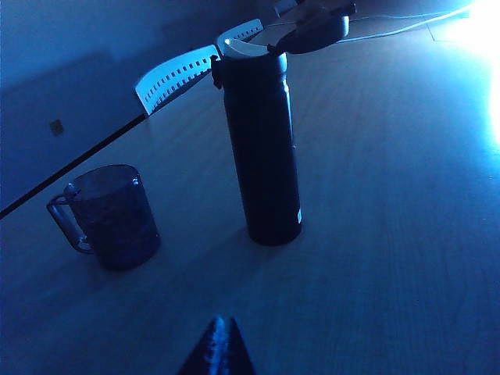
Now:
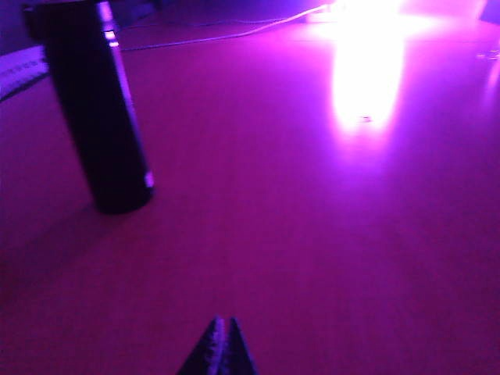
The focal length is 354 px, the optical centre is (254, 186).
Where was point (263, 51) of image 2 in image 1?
[416, 55]
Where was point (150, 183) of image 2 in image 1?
[301, 218]
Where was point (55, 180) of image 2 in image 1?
[212, 196]
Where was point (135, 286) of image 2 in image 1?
[288, 333]
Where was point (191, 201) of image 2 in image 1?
[340, 242]
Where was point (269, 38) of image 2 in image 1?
[423, 38]
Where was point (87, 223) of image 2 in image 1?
[242, 250]
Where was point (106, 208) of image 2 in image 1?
[259, 238]
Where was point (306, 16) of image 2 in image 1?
[468, 9]
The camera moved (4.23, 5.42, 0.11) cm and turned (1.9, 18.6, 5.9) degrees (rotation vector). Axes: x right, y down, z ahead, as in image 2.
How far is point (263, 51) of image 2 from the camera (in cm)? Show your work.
In image 1: (416, 55)
Lens distortion: small
With the camera's turn undone = (416, 55) rotated by (-1.9, -18.6, -5.9) degrees = (278, 69)
Disparity in y = 69 - 51 = 18 px
Pixels from centre = 69 - 186 = -117 px
Depth = (focal length * move down - pixels from centre * move ahead) / disparity = (354 * 5.42 - (-117) * 0.11) / 18 = (1918.68 - (-12.87)) / 18 = 1931.55 / 18 = 107.3 cm
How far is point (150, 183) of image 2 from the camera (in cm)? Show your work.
In image 1: (301, 218)
Lens distortion: small
With the camera's turn undone = (301, 218) rotated by (-1.9, -18.6, -5.9) degrees = (189, 231)
Disparity in y = 231 - 183 = 48 px
Pixels from centre = 231 - 186 = 45 px
Depth = (focal length * move down - pixels from centre * move ahead) / disparity = (354 * 5.42 - 45 * 0.11) / 48 = (1918.68 - 4.95) / 48 = 1913.73 / 48 = 39.9 cm
